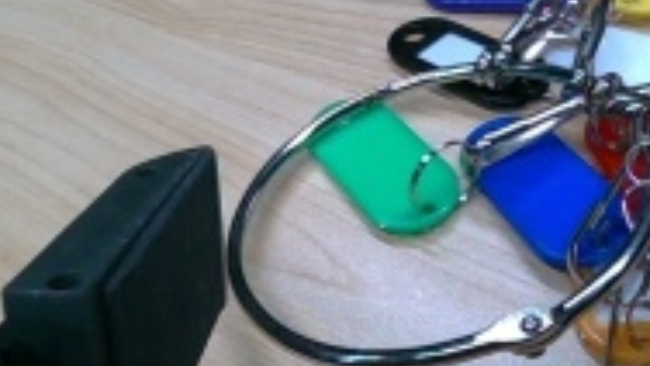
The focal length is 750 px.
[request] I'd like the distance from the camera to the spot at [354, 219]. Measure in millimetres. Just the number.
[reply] 166
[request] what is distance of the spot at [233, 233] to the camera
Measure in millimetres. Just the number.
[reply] 164
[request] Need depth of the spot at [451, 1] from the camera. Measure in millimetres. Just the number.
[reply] 207
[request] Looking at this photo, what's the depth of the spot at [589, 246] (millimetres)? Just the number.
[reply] 140
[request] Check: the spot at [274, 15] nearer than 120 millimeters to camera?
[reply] no
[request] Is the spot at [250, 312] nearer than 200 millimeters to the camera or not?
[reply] yes
